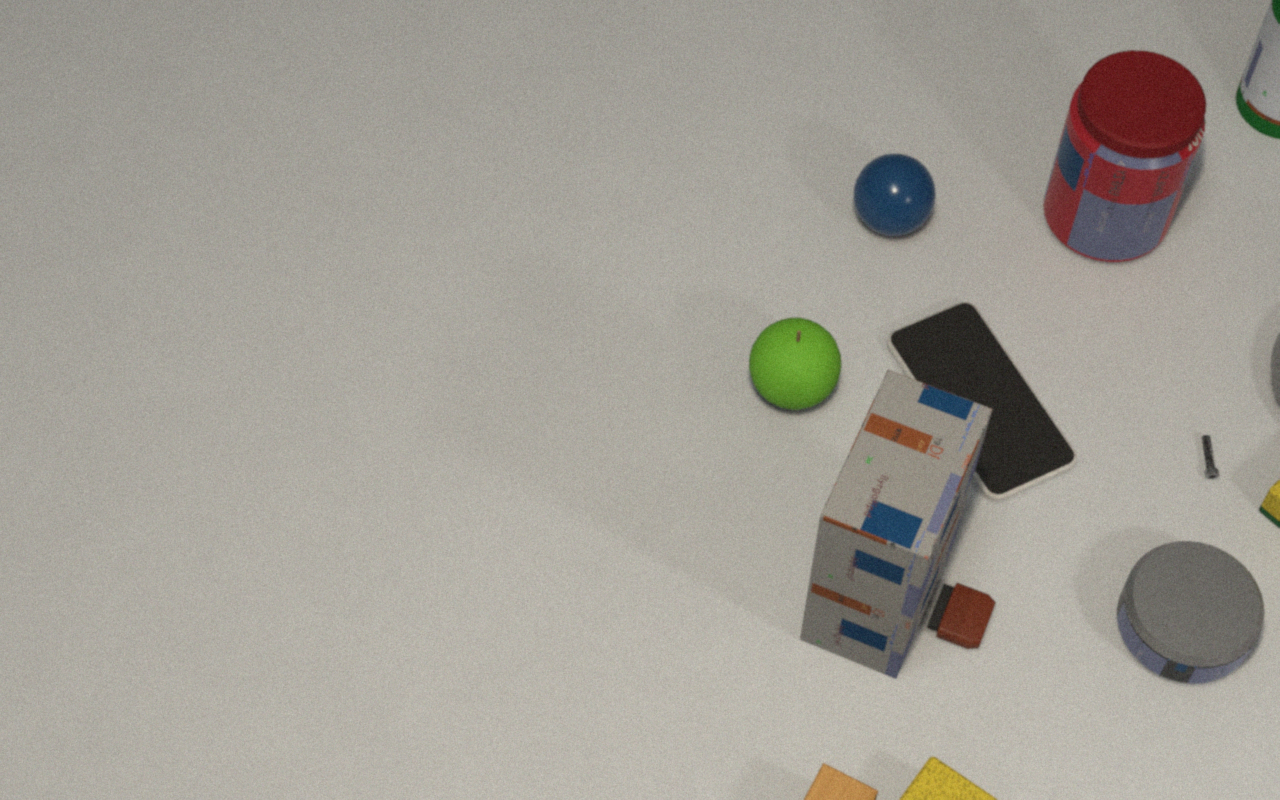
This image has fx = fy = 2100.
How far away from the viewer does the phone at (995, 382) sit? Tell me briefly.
Close to 1.40 m.
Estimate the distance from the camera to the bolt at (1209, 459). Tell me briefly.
Around 1.37 m.
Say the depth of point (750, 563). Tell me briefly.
1.34 m or so.
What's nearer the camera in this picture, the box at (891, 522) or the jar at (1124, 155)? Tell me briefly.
The box is closest.
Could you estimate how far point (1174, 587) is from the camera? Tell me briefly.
Its depth is about 1.29 m.
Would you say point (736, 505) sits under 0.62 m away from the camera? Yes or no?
No.
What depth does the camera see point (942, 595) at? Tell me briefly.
Depth: 1.31 m.
